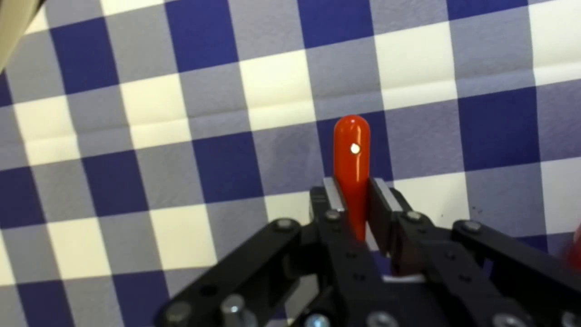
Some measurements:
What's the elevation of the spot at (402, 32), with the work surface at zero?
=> 0.0 cm
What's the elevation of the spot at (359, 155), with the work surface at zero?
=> 4.2 cm
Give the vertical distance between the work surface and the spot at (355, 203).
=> 4.4 cm
